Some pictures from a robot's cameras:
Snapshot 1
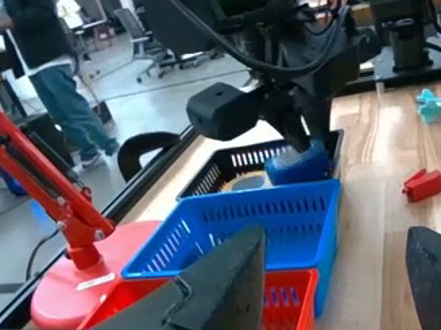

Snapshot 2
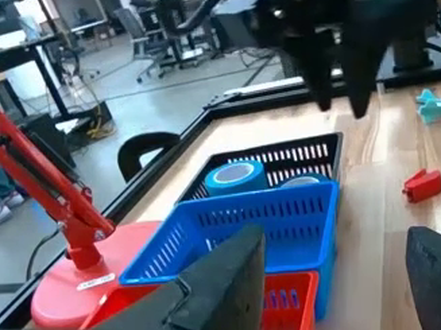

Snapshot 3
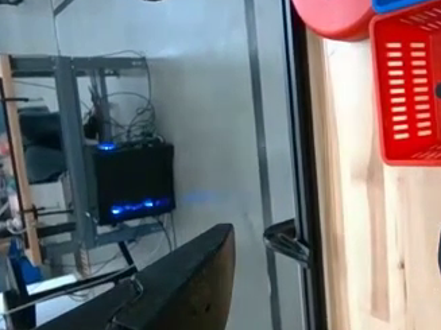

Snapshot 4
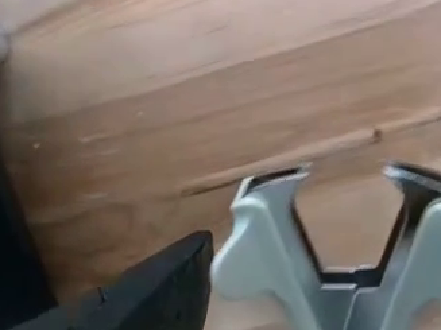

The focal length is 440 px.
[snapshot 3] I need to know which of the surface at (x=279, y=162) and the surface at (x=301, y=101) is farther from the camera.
surface at (x=279, y=162)

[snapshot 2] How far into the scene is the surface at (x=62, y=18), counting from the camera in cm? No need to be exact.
499

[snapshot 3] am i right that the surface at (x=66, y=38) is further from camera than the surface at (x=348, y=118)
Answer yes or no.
Yes.

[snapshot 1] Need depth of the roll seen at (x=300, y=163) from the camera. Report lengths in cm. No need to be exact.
42

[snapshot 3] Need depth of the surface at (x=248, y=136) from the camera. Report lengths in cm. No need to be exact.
218

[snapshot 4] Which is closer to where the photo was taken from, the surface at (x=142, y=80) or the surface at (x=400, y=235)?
surface at (x=400, y=235)

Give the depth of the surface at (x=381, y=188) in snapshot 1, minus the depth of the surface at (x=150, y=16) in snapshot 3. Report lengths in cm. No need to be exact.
-252

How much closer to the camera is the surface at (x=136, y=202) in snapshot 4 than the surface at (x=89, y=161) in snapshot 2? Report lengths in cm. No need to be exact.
372

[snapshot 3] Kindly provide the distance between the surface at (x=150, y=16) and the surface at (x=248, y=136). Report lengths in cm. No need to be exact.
127

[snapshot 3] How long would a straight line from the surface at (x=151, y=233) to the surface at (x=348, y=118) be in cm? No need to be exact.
300

